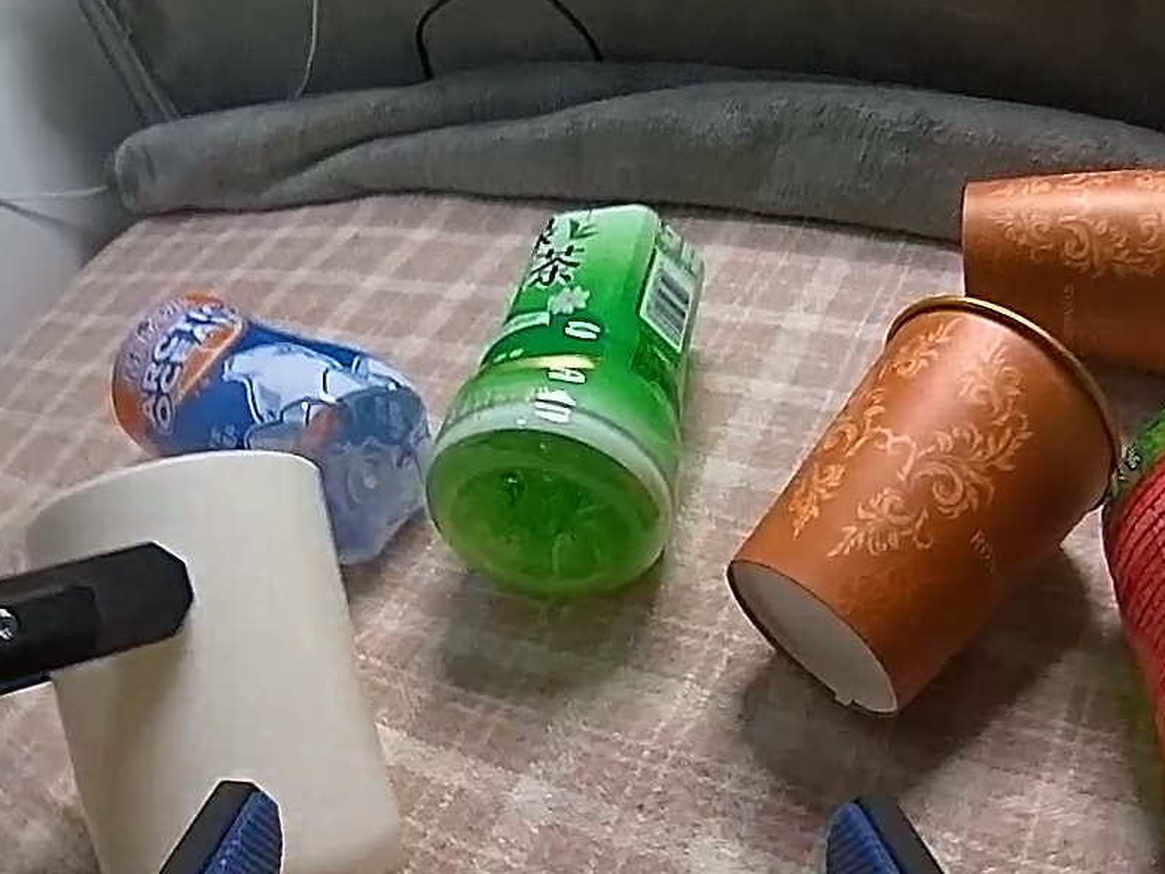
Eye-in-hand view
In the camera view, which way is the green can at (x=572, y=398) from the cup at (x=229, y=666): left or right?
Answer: right
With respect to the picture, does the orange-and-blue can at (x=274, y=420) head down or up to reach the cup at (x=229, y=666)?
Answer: down
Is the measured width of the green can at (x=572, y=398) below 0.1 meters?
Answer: yes
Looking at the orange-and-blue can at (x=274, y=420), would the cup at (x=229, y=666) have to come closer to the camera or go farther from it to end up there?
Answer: farther
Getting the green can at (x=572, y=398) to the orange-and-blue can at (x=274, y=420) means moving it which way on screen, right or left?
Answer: left
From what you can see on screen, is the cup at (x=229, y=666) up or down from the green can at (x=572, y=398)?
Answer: down
